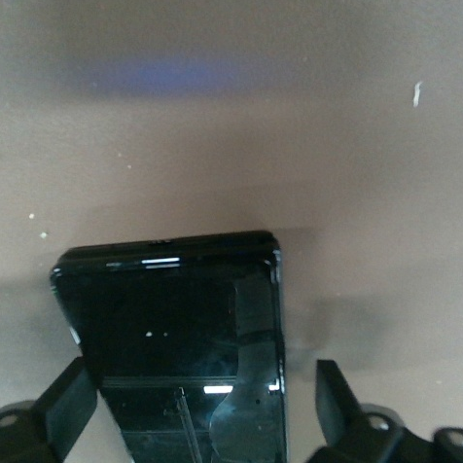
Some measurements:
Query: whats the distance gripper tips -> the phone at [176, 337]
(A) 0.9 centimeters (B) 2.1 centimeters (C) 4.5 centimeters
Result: C
